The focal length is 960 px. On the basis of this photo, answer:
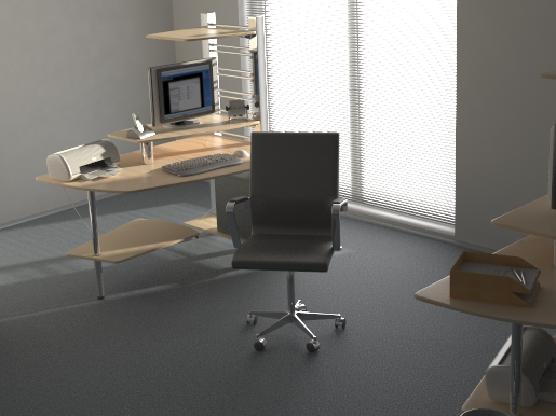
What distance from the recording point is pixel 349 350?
197 inches

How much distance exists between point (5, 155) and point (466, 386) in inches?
157

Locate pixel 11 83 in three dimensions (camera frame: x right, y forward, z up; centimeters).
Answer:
(-197, 696, 92)

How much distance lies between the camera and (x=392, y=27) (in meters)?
6.46

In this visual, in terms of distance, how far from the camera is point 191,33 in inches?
239

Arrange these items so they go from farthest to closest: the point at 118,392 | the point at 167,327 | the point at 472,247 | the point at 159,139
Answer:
the point at 472,247, the point at 159,139, the point at 167,327, the point at 118,392

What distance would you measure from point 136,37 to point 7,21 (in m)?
1.19

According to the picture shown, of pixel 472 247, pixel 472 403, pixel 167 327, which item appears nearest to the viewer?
pixel 472 403

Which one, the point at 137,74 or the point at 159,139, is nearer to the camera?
the point at 159,139

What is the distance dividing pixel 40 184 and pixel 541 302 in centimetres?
461

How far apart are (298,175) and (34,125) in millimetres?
2827

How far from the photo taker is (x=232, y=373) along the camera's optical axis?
482 centimetres

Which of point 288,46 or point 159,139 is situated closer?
point 159,139

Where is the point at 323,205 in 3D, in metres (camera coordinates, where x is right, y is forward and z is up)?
(0.24, 5.17, 0.02)

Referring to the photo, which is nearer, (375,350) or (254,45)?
(375,350)

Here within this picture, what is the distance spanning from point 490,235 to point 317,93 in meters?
1.70

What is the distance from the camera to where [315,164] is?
5.17 meters

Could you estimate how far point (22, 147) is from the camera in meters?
7.13

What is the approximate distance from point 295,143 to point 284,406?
145cm

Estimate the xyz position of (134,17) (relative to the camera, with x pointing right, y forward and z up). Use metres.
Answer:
(-1.16, 7.64, 1.54)

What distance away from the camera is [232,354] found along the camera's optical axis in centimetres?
502

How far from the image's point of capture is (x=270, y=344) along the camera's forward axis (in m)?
5.12

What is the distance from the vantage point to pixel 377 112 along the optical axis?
673 cm
